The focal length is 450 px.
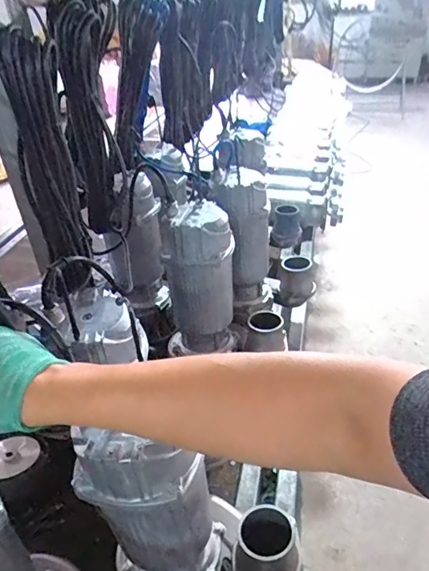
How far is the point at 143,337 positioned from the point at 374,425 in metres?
0.381

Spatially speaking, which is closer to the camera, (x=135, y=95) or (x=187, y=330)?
(x=187, y=330)

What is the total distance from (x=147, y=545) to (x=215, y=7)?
62.80 inches

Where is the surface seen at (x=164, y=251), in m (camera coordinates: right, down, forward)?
(-0.088, -0.058, 0.827)

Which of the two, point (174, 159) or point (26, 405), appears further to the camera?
point (174, 159)

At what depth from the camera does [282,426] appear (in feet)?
1.113

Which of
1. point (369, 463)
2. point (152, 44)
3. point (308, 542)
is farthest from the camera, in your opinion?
point (308, 542)

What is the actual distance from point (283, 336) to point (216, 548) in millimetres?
468

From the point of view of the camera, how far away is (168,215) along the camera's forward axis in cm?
83.2

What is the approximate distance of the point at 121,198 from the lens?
0.898 metres

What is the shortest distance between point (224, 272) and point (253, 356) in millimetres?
490

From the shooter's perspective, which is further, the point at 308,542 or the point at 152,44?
the point at 308,542

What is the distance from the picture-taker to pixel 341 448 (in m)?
0.328

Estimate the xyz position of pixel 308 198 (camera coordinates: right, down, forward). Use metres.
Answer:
(0.338, -0.306, 1.663)

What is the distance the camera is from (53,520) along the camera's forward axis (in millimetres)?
753

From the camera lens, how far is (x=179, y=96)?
4.243ft

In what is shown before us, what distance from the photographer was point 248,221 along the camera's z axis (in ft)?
3.241

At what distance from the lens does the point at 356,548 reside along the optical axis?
4.631ft

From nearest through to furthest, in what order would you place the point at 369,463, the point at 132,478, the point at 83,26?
the point at 369,463, the point at 132,478, the point at 83,26

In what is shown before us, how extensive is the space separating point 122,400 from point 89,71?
58.8 centimetres

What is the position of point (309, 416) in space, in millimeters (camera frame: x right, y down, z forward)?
(72, 100, 333)

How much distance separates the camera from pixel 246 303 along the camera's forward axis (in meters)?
1.090

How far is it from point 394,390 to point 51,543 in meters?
0.692
